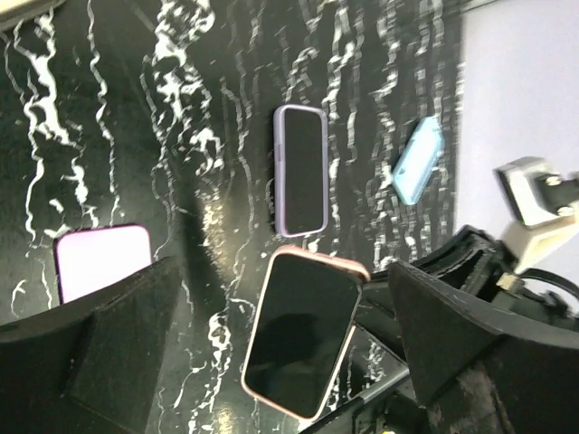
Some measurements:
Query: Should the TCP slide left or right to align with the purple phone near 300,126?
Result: Right.
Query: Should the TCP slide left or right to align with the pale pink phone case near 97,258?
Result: Left.
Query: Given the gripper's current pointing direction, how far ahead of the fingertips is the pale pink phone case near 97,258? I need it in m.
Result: 0.078 meters.
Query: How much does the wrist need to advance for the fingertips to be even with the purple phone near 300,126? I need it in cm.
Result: 27.0 centimeters.
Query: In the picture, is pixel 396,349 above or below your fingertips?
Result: Below.
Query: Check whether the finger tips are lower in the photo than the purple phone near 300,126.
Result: Yes.
